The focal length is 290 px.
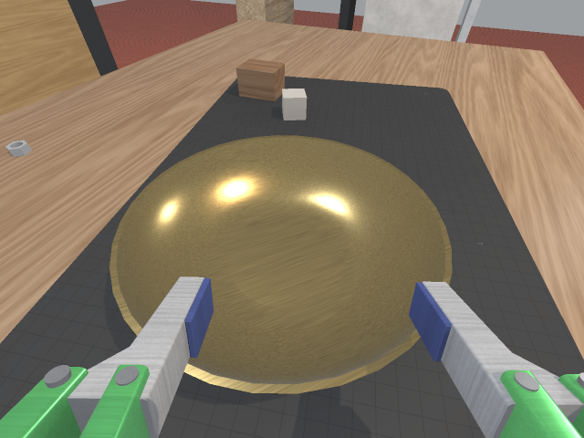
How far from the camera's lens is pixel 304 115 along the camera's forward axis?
340 mm

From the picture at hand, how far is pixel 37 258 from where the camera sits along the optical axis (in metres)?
0.197

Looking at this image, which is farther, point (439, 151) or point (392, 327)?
point (439, 151)

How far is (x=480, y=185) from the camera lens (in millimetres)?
258

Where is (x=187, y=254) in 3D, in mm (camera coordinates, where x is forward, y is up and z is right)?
(186, -23, -68)

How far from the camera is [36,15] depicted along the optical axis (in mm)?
1338

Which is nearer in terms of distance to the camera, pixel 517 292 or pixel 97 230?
pixel 517 292

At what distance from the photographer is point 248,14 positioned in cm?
208.9

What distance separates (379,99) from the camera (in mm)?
389

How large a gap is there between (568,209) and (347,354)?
0.238 m

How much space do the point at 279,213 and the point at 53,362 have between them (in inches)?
6.19

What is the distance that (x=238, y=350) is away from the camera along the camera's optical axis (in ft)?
0.457

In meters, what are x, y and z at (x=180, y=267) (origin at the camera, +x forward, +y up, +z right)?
(0.177, -0.030, -0.069)

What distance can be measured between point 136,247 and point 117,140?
20.4cm

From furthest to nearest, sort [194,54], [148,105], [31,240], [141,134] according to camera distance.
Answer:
[194,54] → [148,105] → [141,134] → [31,240]

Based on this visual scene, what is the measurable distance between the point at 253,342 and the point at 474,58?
61.8 cm

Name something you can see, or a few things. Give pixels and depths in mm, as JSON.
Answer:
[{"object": "cube", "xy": [294, 104], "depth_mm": 330}, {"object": "block", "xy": [261, 79], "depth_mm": 363}, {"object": "bowl", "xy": [285, 259], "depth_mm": 193}, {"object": "nut", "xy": [18, 148], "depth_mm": 280}]

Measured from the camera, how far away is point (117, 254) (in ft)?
0.475
